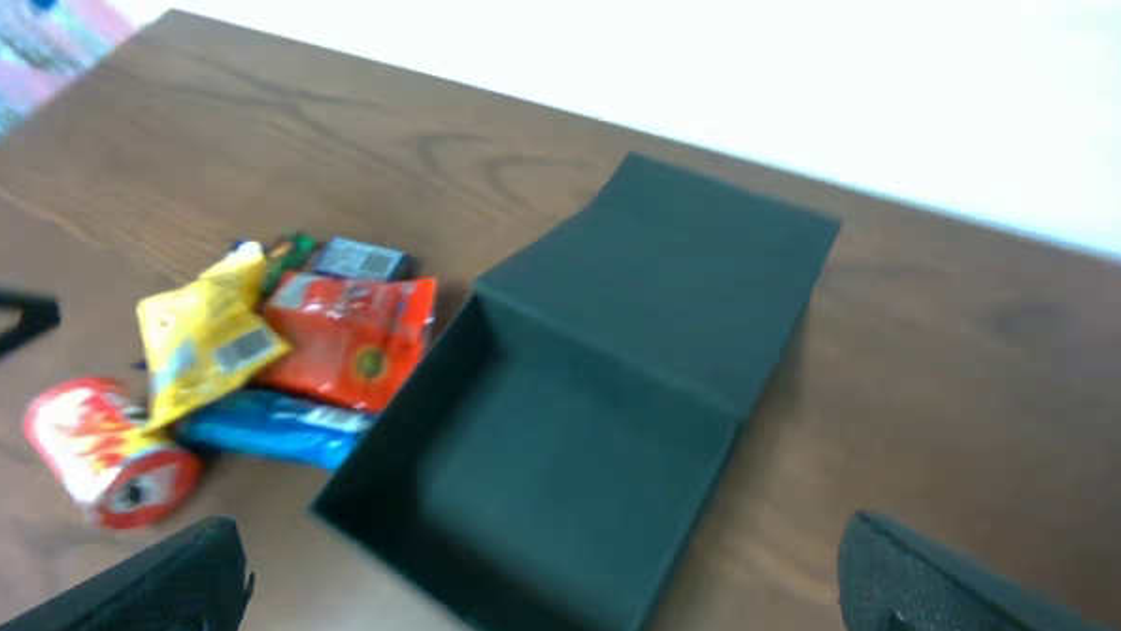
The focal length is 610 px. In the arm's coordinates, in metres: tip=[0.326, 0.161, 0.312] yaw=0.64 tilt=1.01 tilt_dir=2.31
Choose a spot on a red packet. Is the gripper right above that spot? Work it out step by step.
Red packet: pixel (355, 322)
Spot straight below the gripper: below the picture
Gap right in the picture: about -0.180 m
Gap up in the picture: about 0.244 m
Picture right, in the arm's axes = (cos(yaw), sin(yaw)) = (cos(0.64), sin(0.64)) = (0.802, 0.597)
Picture up, in the arm's axes = (-sin(yaw), cos(yaw)) = (-0.597, 0.802)
Move = gap right * picture right + gap up * picture up = -0.180 * (0.802, 0.597) + 0.244 * (-0.597, 0.802) = (-0.290, 0.088) m
Goal = tip + move = (0.326, 0.161) + (-0.290, 0.088) = (0.036, 0.249) m
Length of the move = sqrt((-0.290)^2 + 0.088^2) = 0.303 m
Lined up (within 0.02 m)? 0.303 >= 0.02, so no
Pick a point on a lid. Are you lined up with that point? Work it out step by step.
Lid: pixel (670, 276)
Spot straight below the gripper: below the picture
Gap right in the picture: about 0.061 m
Gap up in the picture: about 0.271 m
Picture right, in the arm's axes = (cos(yaw), sin(yaw)) = (cos(0.64), sin(0.64)) = (0.802, 0.597)
Picture up, in the arm's axes = (-sin(yaw), cos(yaw)) = (-0.597, 0.802)
Move = gap right * picture right + gap up * picture up = 0.061 * (0.802, 0.597) + 0.271 * (-0.597, 0.802) = (-0.113, 0.254) m
Goal = tip + move = (0.326, 0.161) + (-0.113, 0.254) = (0.213, 0.415) m
Length of the move = sqrt((-0.113)^2 + 0.254^2) = 0.278 m
Lined up (within 0.02 m)? 0.278 >= 0.02, so no
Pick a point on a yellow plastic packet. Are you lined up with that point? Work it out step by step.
Yellow plastic packet: pixel (212, 342)
Spot straight below the gripper: below the picture
Gap right in the picture: about -0.277 m
Gap up in the picture: about 0.217 m
Picture right, in the arm's axes = (cos(yaw), sin(yaw)) = (cos(0.64), sin(0.64)) = (0.802, 0.597)
Picture up, in the arm's axes = (-sin(yaw), cos(yaw)) = (-0.597, 0.802)
Move = gap right * picture right + gap up * picture up = -0.277 * (0.802, 0.597) + 0.217 * (-0.597, 0.802) = (-0.352, 0.009) m
Goal = tip + move = (0.326, 0.161) + (-0.352, 0.009) = (-0.026, 0.170) m
Length of the move = sqrt((-0.352)^2 + 0.009^2) = 0.352 m
Lined up (within 0.02 m)? 0.352 >= 0.02, so no
